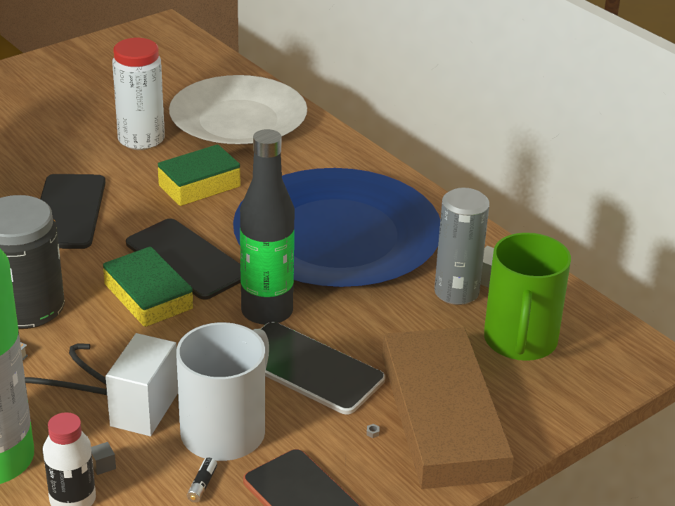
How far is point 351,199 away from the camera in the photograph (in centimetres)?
178.6

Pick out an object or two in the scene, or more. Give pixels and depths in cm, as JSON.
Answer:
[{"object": "can", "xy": [461, 245], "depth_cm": 156.5}, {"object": "mug", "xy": [526, 299], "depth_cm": 147.1}]

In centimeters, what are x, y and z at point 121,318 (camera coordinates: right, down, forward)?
(-24.5, 7.5, 158.0)

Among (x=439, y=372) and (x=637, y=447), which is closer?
(x=439, y=372)

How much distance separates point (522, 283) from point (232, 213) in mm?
440

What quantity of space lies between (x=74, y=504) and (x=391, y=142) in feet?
3.116

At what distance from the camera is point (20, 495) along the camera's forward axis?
1353mm

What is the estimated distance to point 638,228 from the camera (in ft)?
5.766

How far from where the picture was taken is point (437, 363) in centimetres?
148.0

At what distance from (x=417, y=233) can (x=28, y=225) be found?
1.590 feet

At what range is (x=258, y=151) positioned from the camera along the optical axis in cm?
146.6

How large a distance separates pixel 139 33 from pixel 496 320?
89.2cm

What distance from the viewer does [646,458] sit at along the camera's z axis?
74.82 inches

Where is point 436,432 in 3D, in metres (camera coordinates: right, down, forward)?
(0.099, 0.180, 1.393)

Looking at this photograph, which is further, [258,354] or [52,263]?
[52,263]

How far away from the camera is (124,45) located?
5.965ft

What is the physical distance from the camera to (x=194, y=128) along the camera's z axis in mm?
1907
